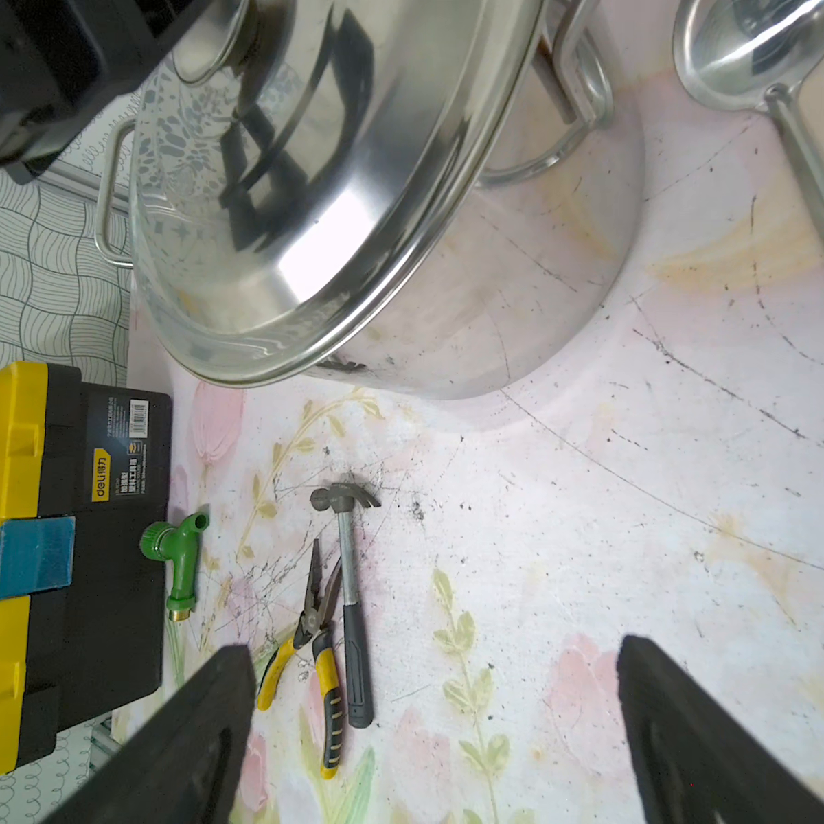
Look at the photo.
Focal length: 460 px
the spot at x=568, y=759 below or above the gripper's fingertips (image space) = Below.
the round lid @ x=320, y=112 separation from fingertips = 0.16 m.
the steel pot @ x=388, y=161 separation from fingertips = 0.13 m.
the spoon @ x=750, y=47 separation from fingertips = 0.28 m.
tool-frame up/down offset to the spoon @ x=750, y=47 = Up 0.13 m.
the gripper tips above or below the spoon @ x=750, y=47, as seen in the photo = Below.
